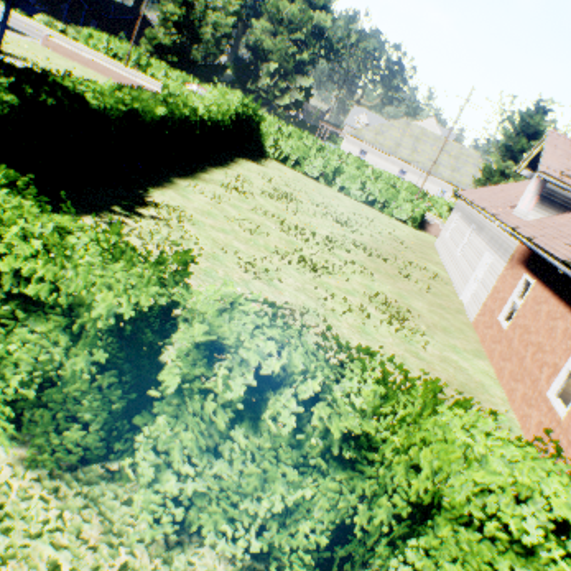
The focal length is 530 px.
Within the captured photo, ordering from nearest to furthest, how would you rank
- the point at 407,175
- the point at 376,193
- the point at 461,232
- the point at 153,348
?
the point at 153,348 < the point at 461,232 < the point at 376,193 < the point at 407,175

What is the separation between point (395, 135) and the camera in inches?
2363

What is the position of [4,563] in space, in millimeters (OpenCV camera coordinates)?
(-2167, 2142, 4323)

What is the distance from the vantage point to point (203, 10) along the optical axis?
2548 inches

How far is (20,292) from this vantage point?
15.7ft

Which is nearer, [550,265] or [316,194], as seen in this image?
[550,265]

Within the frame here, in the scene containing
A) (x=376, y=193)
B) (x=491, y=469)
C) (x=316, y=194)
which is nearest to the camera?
(x=491, y=469)

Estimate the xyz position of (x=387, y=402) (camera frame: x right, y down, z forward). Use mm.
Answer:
(899, 1000, 4574)

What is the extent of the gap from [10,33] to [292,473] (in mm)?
41208

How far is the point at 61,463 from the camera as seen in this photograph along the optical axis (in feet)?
17.9

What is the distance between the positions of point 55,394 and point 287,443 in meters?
2.05

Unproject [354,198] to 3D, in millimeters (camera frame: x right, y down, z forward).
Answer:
(4712, -5941, 34809)

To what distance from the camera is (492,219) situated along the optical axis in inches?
768

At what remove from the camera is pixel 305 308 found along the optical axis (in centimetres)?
1222

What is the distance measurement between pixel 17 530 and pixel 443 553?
3634 mm

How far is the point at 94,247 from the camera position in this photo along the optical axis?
5.43 metres

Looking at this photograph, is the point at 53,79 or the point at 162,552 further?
the point at 53,79

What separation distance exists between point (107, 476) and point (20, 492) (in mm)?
803

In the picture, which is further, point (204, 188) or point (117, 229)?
point (204, 188)

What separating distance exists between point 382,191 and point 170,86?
15.9 meters

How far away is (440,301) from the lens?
18764 mm

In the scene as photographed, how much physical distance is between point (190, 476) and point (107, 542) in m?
0.87

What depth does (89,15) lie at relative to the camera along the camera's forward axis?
6860cm
